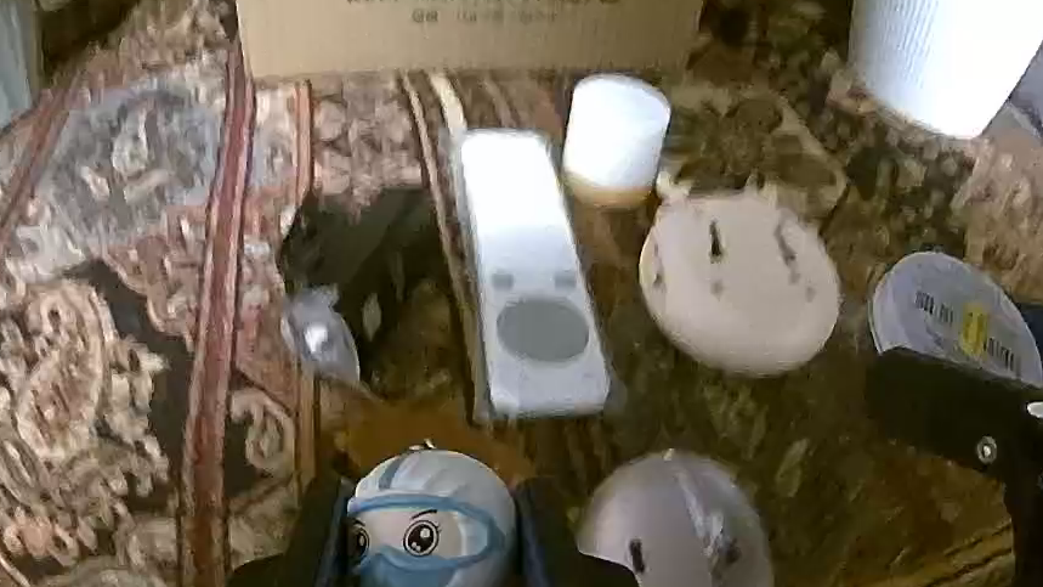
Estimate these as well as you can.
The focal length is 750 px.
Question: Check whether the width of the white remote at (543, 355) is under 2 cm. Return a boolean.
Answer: false

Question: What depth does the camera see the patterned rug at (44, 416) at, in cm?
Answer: The camera is 21.7 cm from the patterned rug at (44, 416).

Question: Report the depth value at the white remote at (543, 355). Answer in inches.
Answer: It's 9.0 in away.

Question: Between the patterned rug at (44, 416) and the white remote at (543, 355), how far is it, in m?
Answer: Roughly 0.161 m.

